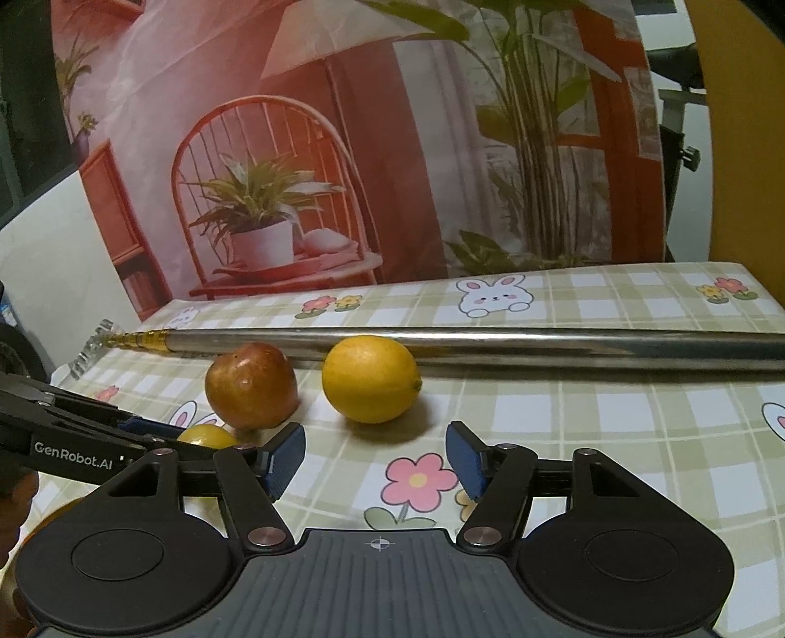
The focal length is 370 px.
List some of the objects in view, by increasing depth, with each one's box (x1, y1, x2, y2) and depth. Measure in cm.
yellow lemon: [177, 424, 238, 450]; 19.0 cm
printed backdrop cloth: [25, 264, 785, 638]; 19.8 cm
yellow lemon: [322, 335, 422, 424]; 20.9 cm
red apple: [205, 343, 298, 431]; 22.8 cm
shiny metal pole: [105, 327, 785, 372]; 24.2 cm

